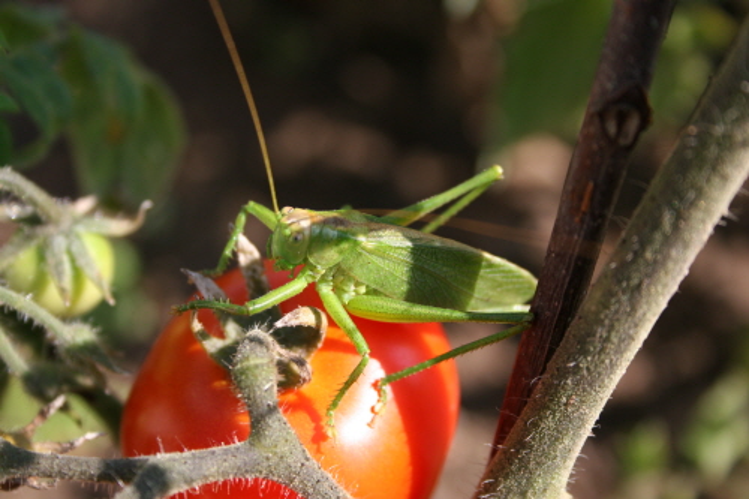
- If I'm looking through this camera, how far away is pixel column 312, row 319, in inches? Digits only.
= 5.2
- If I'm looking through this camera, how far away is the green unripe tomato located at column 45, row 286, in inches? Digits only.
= 6.4
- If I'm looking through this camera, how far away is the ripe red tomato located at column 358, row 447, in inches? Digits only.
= 5.2
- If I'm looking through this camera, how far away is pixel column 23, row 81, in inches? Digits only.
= 6.2
